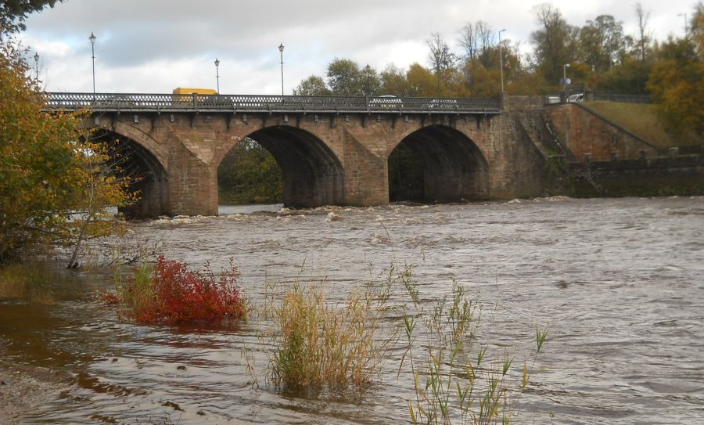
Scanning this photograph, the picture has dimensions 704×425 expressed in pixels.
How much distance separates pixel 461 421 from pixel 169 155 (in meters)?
42.6

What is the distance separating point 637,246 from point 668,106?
3605 centimetres

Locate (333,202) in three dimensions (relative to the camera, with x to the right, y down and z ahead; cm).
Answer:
(-129, -71, 5628)

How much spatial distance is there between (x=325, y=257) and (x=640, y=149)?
41.8 meters

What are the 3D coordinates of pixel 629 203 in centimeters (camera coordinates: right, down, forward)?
(1594, -54, 4606)

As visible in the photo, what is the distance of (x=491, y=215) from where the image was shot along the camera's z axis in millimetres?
40969

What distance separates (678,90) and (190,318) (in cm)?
4884

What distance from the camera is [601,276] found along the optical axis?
16422 millimetres

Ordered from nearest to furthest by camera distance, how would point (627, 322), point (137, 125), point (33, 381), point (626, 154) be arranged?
point (33, 381) < point (627, 322) < point (137, 125) < point (626, 154)

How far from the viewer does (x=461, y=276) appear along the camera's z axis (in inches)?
676

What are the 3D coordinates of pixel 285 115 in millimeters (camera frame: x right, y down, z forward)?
(-4233, -6212, 51312)

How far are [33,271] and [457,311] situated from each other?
372 inches

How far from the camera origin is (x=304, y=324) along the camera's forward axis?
7.77 meters

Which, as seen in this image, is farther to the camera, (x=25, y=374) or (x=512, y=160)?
(x=512, y=160)

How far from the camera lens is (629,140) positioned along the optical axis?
194 ft

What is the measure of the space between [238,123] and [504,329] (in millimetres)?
40753

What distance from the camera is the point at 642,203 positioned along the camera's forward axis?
45.1 m

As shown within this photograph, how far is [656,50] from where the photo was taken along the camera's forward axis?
229ft

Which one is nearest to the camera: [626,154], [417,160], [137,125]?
[137,125]

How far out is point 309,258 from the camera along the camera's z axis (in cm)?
2234

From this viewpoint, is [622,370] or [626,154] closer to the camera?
[622,370]

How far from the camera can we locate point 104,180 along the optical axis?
1973 cm

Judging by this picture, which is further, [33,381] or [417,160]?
[417,160]
